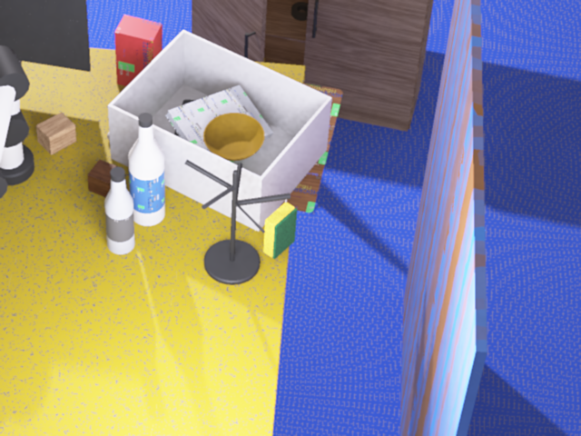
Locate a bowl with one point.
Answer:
(233, 136)

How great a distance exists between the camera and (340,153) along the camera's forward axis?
15.944ft

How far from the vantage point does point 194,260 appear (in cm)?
339.9

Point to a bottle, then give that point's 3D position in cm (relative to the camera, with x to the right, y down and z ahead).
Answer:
(119, 214), at (-36.2, -0.7, 330.1)

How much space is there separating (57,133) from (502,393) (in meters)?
1.497

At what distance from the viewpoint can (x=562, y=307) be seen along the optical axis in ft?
14.770

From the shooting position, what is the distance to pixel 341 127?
4933 mm

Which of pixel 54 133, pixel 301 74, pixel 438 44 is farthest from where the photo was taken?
pixel 438 44

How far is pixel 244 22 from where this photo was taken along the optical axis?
4518 mm

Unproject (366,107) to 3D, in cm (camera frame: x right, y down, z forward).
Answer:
(23.8, -34.6, 489.6)

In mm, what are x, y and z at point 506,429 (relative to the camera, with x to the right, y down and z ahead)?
(582, 570, 4216)

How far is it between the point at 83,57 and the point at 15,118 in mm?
315

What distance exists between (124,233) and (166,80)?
472mm

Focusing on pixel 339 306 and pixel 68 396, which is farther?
pixel 339 306

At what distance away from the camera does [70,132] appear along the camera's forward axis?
11.733ft

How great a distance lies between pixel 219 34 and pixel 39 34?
1153 millimetres

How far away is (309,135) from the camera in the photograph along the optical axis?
348.3 cm

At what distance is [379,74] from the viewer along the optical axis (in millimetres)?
4781

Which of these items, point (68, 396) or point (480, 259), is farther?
point (68, 396)
